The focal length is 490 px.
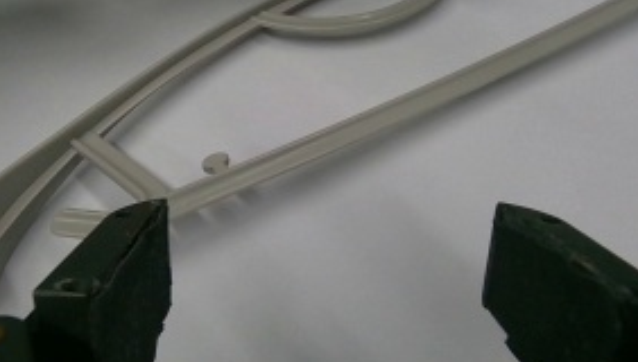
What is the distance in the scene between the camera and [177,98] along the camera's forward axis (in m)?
0.222

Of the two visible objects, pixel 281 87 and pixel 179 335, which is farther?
pixel 281 87

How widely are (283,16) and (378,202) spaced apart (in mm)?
116

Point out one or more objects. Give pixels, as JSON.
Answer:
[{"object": "hanger", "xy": [345, 127]}]

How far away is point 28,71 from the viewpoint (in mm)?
231

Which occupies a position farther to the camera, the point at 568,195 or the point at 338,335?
the point at 568,195

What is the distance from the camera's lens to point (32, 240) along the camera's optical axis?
7.14 inches

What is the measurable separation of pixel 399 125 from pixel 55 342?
0.168 m

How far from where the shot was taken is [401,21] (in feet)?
0.825

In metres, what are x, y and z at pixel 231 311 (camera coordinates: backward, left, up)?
(-0.163, 0.030, -0.044)

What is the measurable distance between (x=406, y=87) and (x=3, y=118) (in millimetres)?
184

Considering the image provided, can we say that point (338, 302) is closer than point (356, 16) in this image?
Yes

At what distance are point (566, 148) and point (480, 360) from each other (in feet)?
0.323

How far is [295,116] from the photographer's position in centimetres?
21.5

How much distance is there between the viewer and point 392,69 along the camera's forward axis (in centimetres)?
23.3

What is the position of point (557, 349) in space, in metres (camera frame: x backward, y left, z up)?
(-0.083, -0.039, -0.028)

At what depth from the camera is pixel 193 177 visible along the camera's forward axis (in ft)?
0.644

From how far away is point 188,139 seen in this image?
208 millimetres
